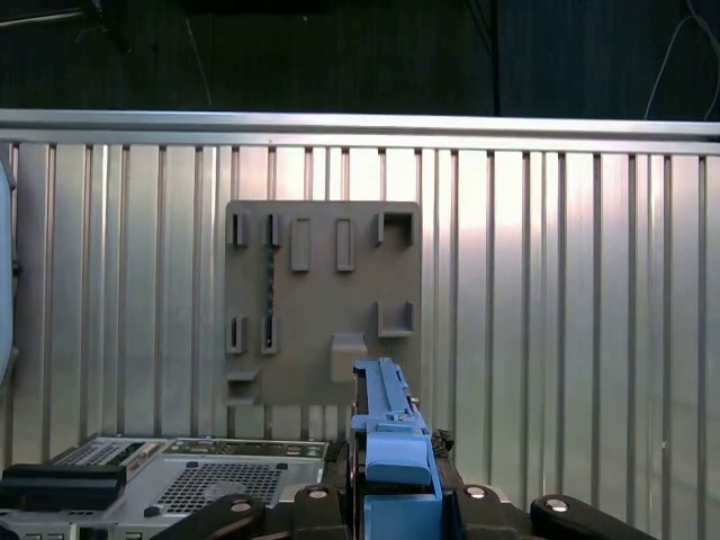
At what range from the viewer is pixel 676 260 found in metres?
0.487

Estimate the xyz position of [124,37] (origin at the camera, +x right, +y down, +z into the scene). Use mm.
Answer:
(-684, -689, 1277)

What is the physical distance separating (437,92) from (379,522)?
1347 millimetres

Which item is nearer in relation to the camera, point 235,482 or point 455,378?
point 235,482

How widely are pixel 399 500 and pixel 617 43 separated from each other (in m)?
1.618

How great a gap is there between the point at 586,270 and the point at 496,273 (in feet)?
0.328

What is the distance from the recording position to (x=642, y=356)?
485 millimetres

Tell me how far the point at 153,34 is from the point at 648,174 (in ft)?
4.474

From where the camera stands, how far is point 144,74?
4.227 ft

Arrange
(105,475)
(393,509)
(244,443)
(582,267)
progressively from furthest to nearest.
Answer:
(582,267), (244,443), (105,475), (393,509)

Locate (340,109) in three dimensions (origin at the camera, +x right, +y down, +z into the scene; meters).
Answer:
(-0.058, -0.483, 1.297)

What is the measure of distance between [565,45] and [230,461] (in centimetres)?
145.2

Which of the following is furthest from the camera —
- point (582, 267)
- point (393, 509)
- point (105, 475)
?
point (582, 267)

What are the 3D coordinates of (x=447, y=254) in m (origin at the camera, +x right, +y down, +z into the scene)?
(0.094, -0.022, 0.483)

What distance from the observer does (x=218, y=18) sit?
1.299 m

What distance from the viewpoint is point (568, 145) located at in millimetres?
486

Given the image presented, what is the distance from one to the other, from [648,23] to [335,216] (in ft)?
4.690

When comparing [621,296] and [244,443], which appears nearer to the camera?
[244,443]

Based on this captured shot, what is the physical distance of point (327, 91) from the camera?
51.06 inches

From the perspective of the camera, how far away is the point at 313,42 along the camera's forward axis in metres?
1.299

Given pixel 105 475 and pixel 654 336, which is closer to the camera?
pixel 105 475

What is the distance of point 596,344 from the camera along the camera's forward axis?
48.4 cm

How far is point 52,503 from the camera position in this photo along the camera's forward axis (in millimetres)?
322
